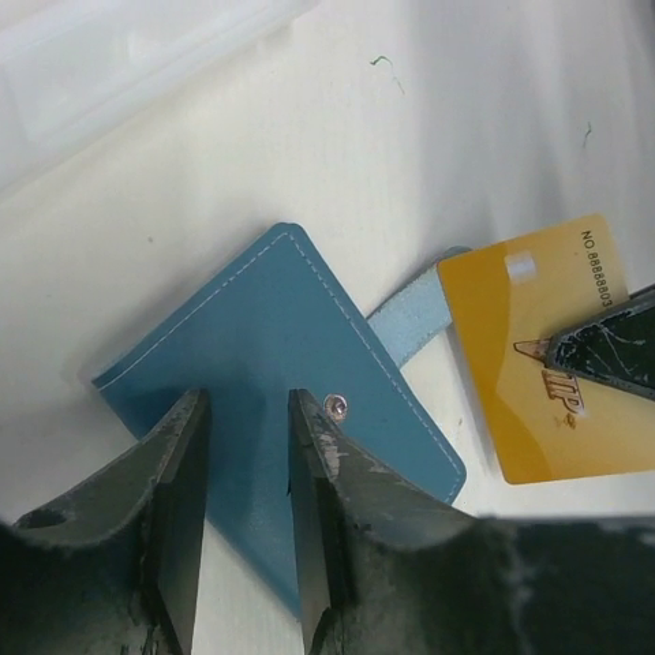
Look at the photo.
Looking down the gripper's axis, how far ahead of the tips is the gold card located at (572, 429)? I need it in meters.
It's 0.018 meters.
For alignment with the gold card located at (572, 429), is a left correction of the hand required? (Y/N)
N
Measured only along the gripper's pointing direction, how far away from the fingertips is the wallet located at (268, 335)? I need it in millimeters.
23 millimeters along the approach axis.
